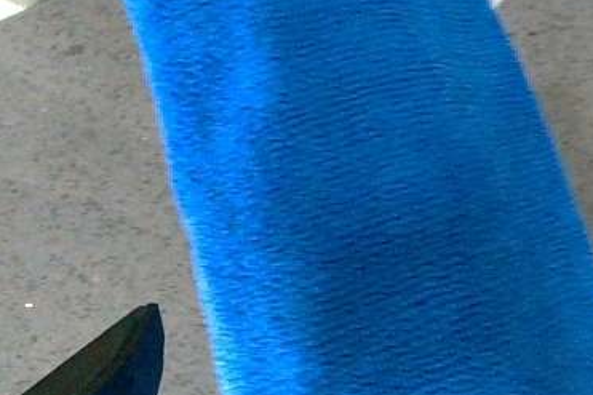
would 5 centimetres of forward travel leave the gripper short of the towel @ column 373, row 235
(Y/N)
N
